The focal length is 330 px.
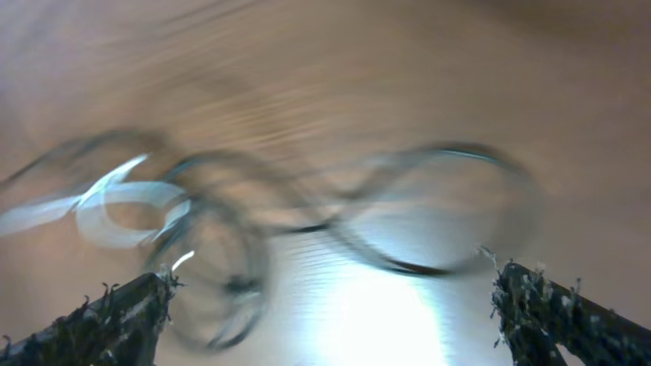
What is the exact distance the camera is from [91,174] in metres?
0.359

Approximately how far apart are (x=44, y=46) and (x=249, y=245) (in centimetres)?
31.5

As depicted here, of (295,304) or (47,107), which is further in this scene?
(47,107)

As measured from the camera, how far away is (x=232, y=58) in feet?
0.935

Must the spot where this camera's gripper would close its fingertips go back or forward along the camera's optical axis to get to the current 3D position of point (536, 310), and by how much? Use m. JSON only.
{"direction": "back", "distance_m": 0.021}

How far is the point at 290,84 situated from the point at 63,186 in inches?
11.92

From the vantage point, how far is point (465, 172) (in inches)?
9.39

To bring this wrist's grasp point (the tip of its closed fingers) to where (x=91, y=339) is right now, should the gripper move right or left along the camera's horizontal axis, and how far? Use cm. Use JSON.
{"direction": "left", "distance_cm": 4.6}

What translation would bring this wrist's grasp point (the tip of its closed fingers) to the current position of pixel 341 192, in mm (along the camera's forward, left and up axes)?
(176, -16, 26)

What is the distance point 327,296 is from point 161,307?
0.214m

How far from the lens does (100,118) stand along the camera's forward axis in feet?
1.126

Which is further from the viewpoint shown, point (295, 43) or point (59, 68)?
point (59, 68)

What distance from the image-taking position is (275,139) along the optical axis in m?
0.283

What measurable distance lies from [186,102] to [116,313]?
0.268m

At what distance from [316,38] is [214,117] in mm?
116

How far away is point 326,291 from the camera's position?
0.288m

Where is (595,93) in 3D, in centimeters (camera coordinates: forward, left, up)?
(20.8, -17.4, 5.6)

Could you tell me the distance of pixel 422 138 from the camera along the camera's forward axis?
0.245 metres

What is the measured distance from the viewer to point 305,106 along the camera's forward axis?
270mm

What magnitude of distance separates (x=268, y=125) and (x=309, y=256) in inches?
4.69

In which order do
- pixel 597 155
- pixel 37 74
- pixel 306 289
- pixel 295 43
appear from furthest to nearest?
pixel 37 74, pixel 306 289, pixel 295 43, pixel 597 155

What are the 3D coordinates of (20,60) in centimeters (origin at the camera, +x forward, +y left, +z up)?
(36.8, 33.9, 13.6)

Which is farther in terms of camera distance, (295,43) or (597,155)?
(295,43)

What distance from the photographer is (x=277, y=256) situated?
299 mm

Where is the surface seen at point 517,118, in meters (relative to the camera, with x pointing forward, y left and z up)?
(0.223, -0.133, 0.043)

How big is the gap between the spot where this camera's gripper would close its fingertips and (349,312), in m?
0.206

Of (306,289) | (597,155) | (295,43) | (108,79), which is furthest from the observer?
(108,79)
